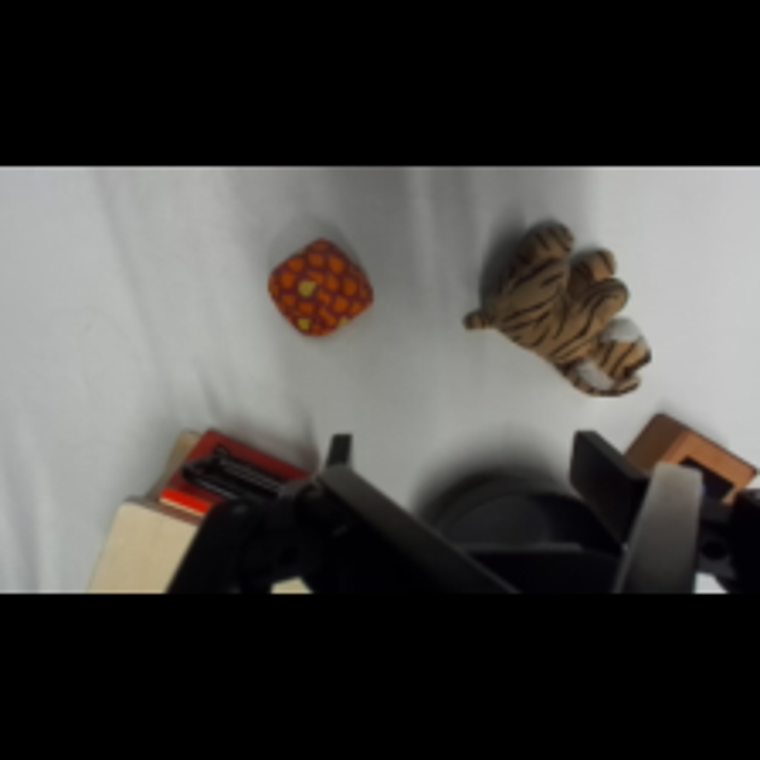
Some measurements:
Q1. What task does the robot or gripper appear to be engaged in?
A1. Tabletop object manipulation

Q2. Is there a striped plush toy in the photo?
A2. Yes, a striped plush toy is present.

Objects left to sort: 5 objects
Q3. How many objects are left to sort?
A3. There are 5 objects left to sort.

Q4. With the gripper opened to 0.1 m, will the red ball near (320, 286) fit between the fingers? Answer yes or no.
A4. Yes

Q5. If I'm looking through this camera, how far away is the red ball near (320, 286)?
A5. 0.268 m

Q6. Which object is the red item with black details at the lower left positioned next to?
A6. It is next to a pale, wood-coloured object.

